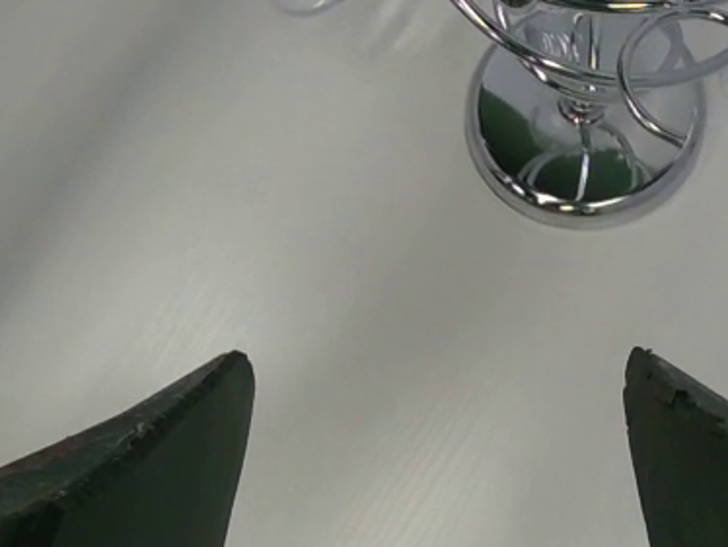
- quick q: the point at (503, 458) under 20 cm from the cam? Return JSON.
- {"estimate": false}
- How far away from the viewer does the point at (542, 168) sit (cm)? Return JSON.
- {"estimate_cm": 45.1}
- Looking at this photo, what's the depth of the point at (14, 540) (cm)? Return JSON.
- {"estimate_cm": 7.2}
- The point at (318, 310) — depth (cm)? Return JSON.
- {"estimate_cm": 47.7}
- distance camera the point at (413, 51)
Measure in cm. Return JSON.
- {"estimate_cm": 50.6}
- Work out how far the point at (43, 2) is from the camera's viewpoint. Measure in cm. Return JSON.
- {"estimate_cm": 58.6}
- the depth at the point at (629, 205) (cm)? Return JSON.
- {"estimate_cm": 43.5}
